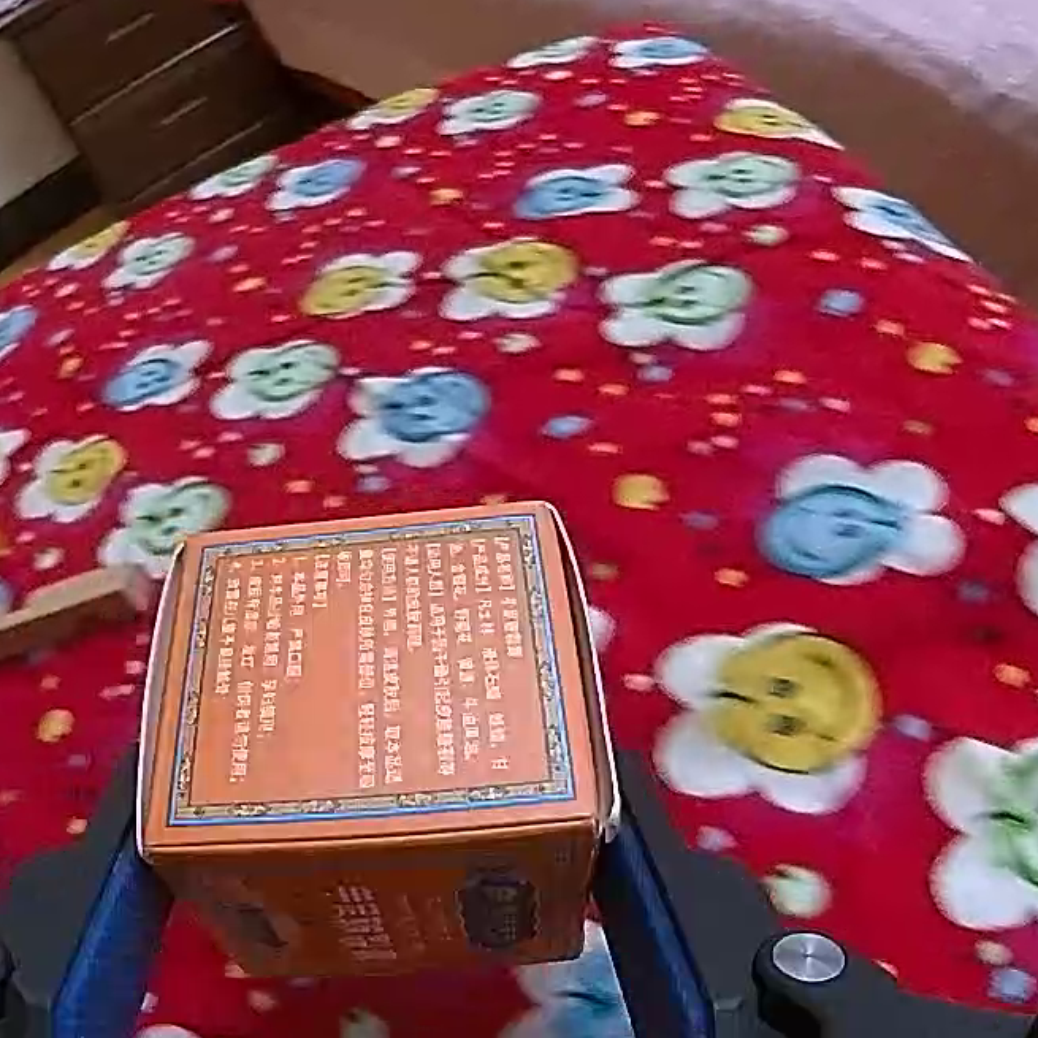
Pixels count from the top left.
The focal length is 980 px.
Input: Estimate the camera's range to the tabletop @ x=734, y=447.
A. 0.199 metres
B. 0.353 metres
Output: A
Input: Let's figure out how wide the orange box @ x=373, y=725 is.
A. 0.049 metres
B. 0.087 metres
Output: A
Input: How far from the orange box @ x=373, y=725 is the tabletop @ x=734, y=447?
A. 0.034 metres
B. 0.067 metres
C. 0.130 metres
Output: C
